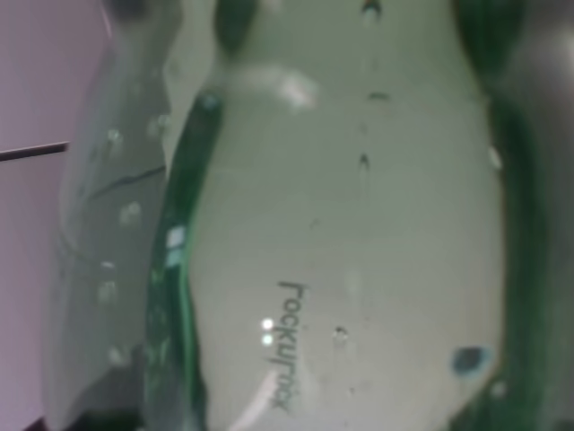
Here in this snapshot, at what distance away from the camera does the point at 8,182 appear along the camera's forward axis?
0.395 meters

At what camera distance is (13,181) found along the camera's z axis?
397 mm

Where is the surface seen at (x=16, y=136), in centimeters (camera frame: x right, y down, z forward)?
(-20.1, -6.0, 40.0)

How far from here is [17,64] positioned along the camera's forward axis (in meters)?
0.400

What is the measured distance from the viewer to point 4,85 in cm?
39.5

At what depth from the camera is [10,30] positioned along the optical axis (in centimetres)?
39.6

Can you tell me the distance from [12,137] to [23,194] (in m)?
0.042

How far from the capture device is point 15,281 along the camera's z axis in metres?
0.394

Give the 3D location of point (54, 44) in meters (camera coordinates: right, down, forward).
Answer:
(-0.178, -0.130, 0.411)

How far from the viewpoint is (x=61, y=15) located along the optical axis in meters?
0.407

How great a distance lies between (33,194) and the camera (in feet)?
1.328

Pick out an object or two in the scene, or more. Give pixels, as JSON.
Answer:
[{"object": "bottle", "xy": [342, 224]}]
